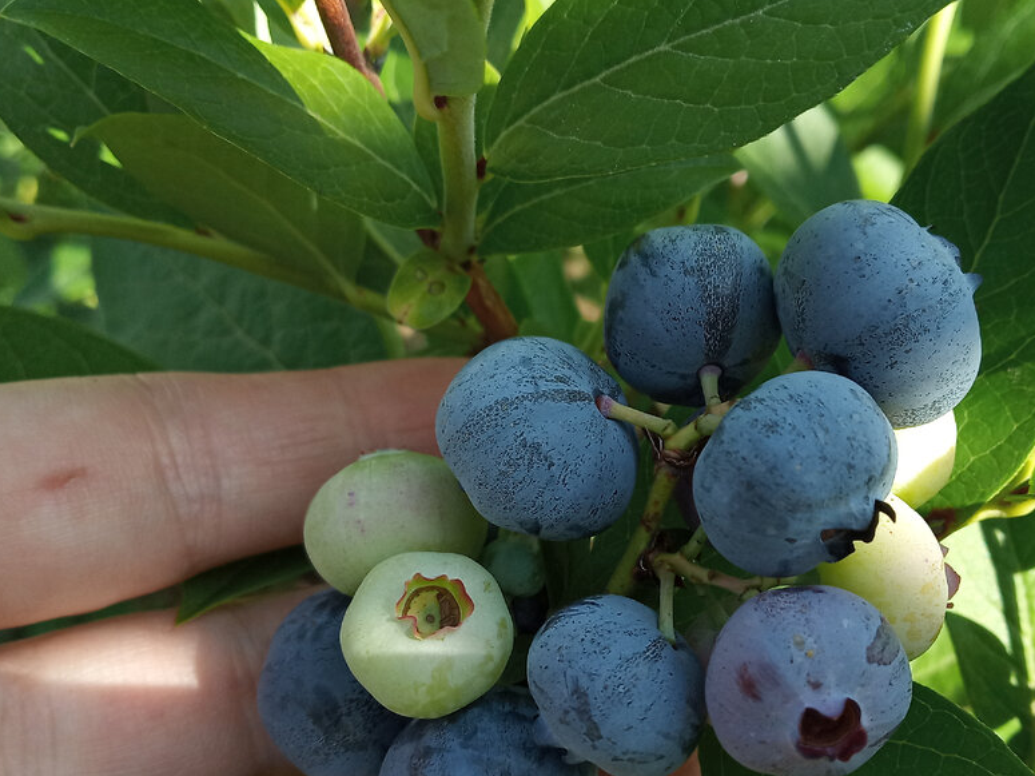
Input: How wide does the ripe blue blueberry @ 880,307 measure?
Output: about 1.9 centimetres
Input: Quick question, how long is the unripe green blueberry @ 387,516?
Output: about 1.5 centimetres
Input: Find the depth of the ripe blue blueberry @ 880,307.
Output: about 11.9 centimetres
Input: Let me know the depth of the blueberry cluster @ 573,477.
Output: about 12.1 centimetres
